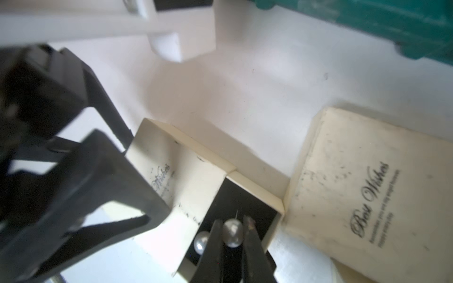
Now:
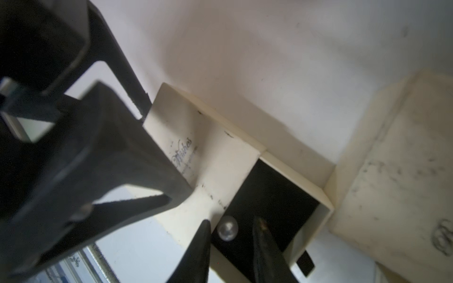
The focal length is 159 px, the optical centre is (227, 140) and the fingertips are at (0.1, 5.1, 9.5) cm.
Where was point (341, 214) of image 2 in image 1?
[290, 215]
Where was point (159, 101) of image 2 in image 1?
[140, 134]
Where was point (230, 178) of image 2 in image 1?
[202, 196]
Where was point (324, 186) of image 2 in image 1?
[283, 197]
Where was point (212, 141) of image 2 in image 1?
[186, 165]
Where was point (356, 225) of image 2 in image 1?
[300, 222]
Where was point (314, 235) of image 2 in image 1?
[273, 237]
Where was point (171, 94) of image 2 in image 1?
[151, 127]
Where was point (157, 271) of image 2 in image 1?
out of view
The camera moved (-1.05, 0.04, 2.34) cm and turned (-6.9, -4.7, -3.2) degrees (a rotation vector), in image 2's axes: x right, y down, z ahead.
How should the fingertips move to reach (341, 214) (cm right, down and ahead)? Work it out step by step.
Same point in image 1: (290, 215)
Lens distortion: small
Corrected for the turn = (290, 215) rotated by (6.9, 4.7, 3.2) degrees = (298, 199)
Shift in x = 298 − 341 = -43 px
Pixels from centre = 298 − 227 = 71 px
Depth = (focal length × move right − pixels from centre × move ahead) ÷ shift = (159 × (-1.05) − 71 × 2.34) ÷ (-43) = (-166.95 − 166.14) ÷ (-43) = -333.09 ÷ (-43) = 7.7 cm
Right of the camera ≈ 5.6 cm
Down from the camera ≈ 3.4 cm
From the fingertips = (right, down, depth) − fingertips = (5.6, 3.4, 7.7) − (0.1, 5.1, 9.5) = (5.5, -1.7, -1.8) cm
Would closing now pinch that exact spot? no
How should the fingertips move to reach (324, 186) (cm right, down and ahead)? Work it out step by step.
Same point in image 1: (283, 197)
Lens distortion: small
Corrected for the turn = (283, 197) rotated by (6.9, 4.7, 3.2) degrees = (293, 181)
Shift in x = 293 − 324 = -31 px
Pixels from centre = 293 − 227 = 66 px
Depth = (focal length × move right − pixels from centre × move ahead) ÷ shift = (159 × (-1.05) − 66 × 2.34) ÷ (-31) = (-166.95 − 154.44) ÷ (-31) = -321.39 ÷ (-31) = 10.4 cm
Right of the camera ≈ 6.4 cm
Down from the camera ≈ 2.8 cm
From the fingertips = (right, down, depth) − fingertips = (6.4, 2.8, 10.4) − (0.1, 5.1, 9.5) = (6.3, -2.3, 0.9) cm
Would closing now pinch that exact spot? no
